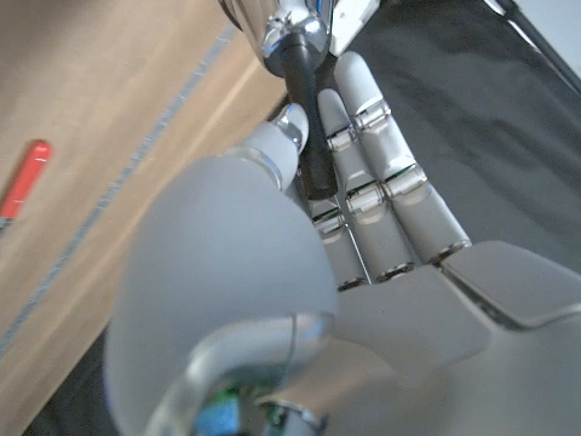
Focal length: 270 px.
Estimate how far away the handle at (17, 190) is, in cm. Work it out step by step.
Physical span: about 9.0 cm
Edge pixels: (3, 217), (45, 142)
Span in pixels = sqrt((45 - 3)^2 + (217 - 142)^2) = 86 px
Distance = focal length * physical span / span in pixels = 270 * 9.0 / 86 = 28.3 cm
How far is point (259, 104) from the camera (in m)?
0.58
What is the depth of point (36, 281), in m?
0.39
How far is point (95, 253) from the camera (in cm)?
46.1
